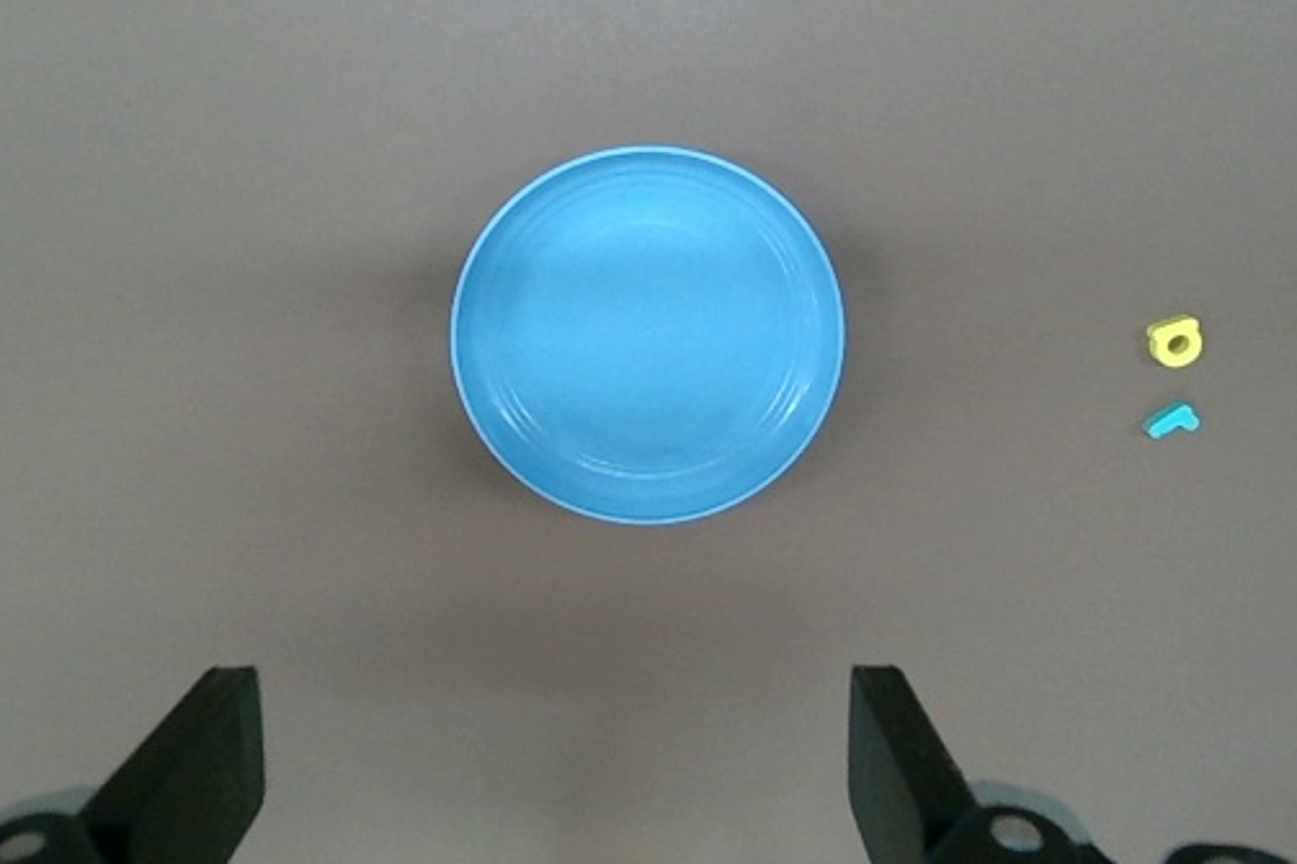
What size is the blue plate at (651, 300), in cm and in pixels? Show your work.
True size ≈ 19.8 cm
Opposite edges: (452, 335), (844, 335)
Size in the image = 844 − 452 = 392 px
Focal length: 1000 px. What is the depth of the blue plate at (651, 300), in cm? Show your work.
Depth = focal length × true size ÷ size in the image = 1000 × 19.8 ÷ 392 = 50.5 cm
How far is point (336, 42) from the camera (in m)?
0.49
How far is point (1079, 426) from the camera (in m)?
0.54
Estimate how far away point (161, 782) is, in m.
0.12
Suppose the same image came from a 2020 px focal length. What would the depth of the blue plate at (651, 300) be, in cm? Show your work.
Depth = focal length × true size ÷ size in the image = 2020 × 19.8 ÷ 392 = 102.0 cm
